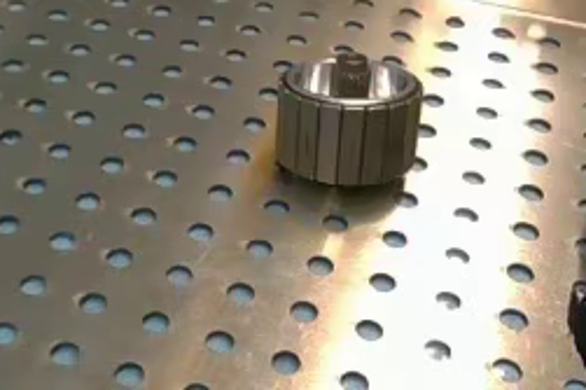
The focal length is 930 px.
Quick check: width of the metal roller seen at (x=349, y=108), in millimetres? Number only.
36
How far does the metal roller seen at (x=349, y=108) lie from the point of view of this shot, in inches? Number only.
9.1
